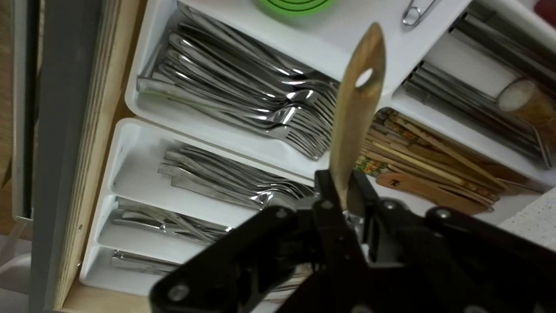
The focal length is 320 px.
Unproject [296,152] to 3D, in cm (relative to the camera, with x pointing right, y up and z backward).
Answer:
(1.9, 0.7, -38.1)

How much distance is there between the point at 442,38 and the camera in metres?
0.31

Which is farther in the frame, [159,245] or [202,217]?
[159,245]

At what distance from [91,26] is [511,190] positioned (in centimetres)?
51.3

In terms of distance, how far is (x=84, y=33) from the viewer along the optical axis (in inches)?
9.68

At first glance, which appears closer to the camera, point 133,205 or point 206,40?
point 206,40

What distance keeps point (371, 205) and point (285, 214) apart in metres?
0.04

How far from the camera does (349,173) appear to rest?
163mm

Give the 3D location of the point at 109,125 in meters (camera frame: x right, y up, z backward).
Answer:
(-0.180, 0.034, -0.336)

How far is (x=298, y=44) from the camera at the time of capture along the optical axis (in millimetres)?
292

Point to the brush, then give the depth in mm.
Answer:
(358,104), 144 mm

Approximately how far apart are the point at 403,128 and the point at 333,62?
129 millimetres

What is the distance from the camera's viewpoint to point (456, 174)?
422 millimetres

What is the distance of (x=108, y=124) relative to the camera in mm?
334

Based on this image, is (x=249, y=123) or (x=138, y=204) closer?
(x=249, y=123)

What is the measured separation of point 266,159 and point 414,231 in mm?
270

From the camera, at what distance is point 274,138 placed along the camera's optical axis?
37.0 centimetres

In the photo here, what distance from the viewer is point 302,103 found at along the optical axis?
1.131 feet
